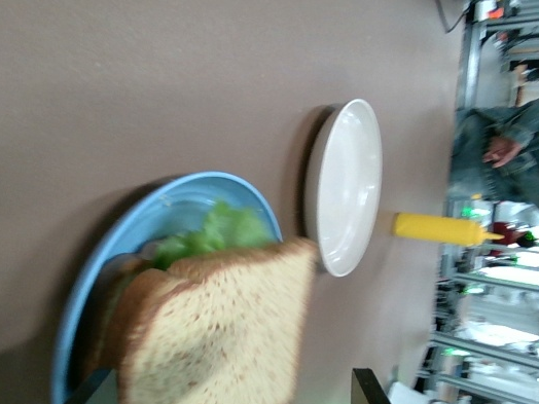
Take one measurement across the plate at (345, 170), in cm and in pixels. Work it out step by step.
Physical size ≈ 19.6 cm
Edge pixels: (335, 275), (349, 100)
Apparent size = sqrt((349 - 335)^2 + (275 - 100)^2) = 176 px
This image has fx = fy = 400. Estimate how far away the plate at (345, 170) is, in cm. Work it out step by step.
Distance = focal length * physical size / apparent size = 400 * 19.6 / 176 = 44.5 cm
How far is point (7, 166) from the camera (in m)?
0.17
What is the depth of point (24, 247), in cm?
17.5
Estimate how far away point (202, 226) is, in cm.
25.3
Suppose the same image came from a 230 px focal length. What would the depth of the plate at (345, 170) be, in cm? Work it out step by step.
Distance = focal length * physical size / apparent size = 230 * 19.6 / 176 = 25.6 cm
